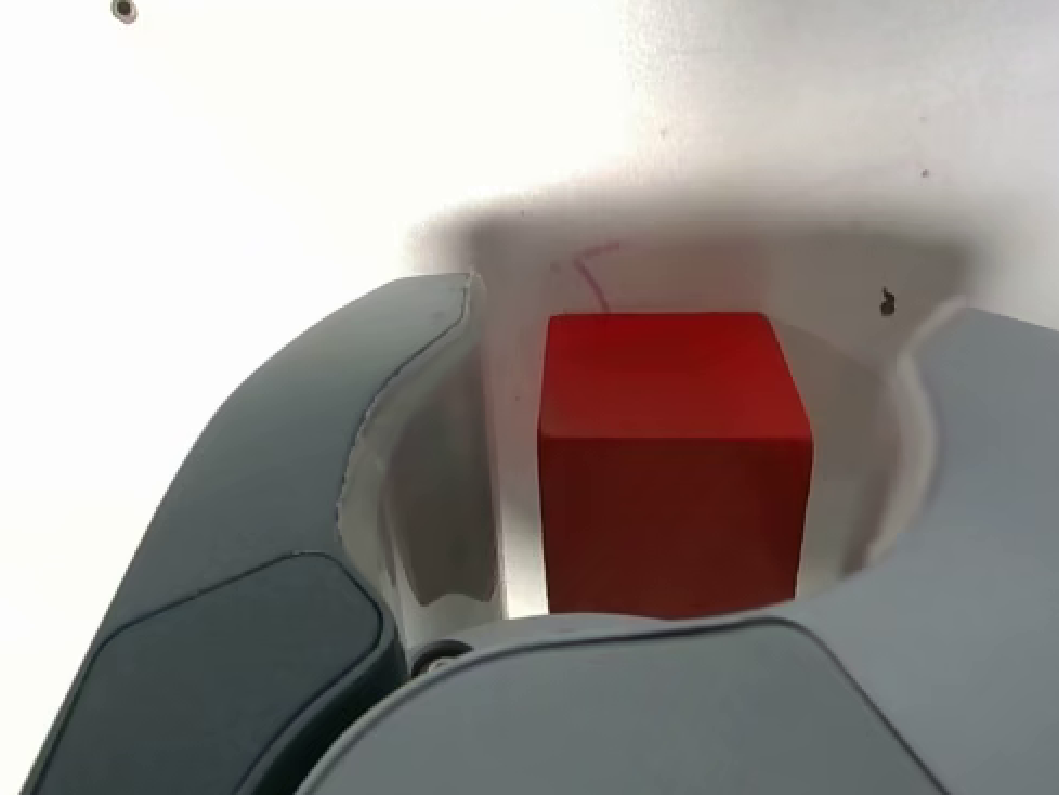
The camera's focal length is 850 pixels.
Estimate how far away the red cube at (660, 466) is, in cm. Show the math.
True size: about 3.8 cm
Opposite edges: (540, 466), (811, 466)
Size in the image = 811 - 540 = 271 px
Distance from the camera = focal length * true size / size in the image = 850 * 3.8 / 271 = 11.9 cm
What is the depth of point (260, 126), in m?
0.147
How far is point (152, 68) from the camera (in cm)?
14.5
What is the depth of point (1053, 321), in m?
0.147
